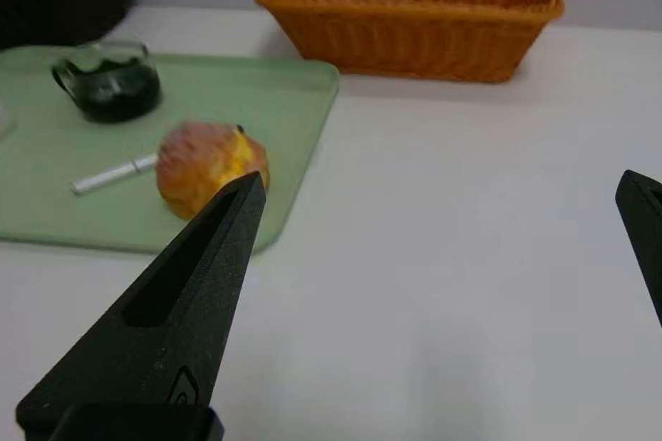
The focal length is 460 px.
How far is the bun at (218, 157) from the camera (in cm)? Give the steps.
True size ≈ 7.4 cm
Edge pixels: (157, 183), (258, 141)
Size in pixels = √((258 - 157)² + (183 - 141)²) = 109 px
Distance = focal length × true size / size in pixels = 460 × 7.4 / 109 = 31.2 cm
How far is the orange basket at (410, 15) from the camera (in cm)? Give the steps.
True size ≈ 26.7 cm
Edge pixels: (263, 7), (557, 18)
Size in pixels = √((557 - 263)² + (18 - 7)²) = 294 px
Distance = focal length × true size / size in pixels = 460 × 26.7 / 294 = 41.8 cm
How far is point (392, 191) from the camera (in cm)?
36.2
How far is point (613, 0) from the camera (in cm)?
57.2
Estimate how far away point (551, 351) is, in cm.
26.6
